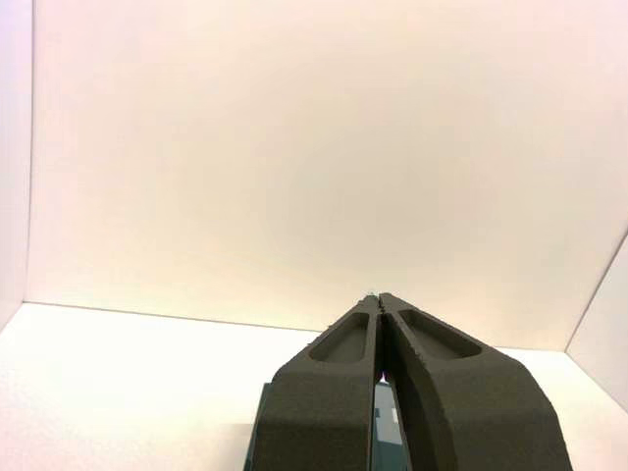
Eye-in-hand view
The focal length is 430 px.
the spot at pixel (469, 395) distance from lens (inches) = 2.8
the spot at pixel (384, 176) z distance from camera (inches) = 28.3
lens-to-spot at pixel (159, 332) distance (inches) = 28.6
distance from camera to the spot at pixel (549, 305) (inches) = 34.9
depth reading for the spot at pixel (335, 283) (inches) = 31.3
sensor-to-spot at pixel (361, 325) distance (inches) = 4.3
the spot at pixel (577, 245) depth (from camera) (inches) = 32.8
